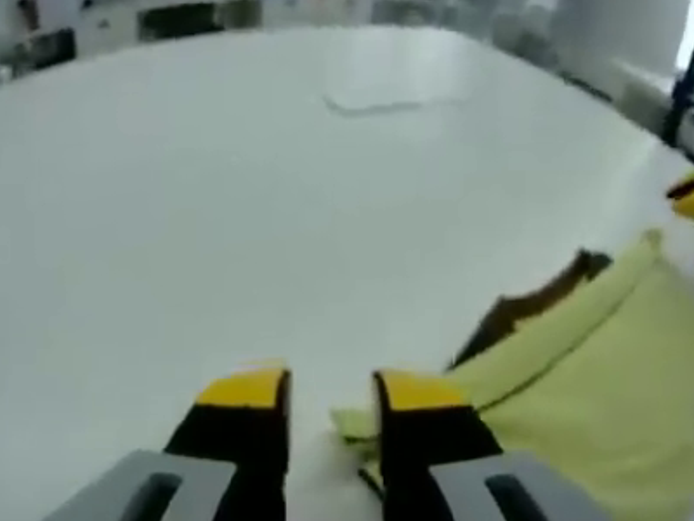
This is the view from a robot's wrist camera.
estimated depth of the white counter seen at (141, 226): 10.6 inches.
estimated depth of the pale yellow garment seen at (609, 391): 7.5 inches.
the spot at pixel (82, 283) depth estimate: 8.7 inches.
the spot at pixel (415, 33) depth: 36.8 inches.
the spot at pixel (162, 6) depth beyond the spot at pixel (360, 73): 37.0 inches.
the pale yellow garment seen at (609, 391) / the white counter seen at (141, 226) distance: 14.7 inches.
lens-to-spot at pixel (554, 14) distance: 119.9 inches.
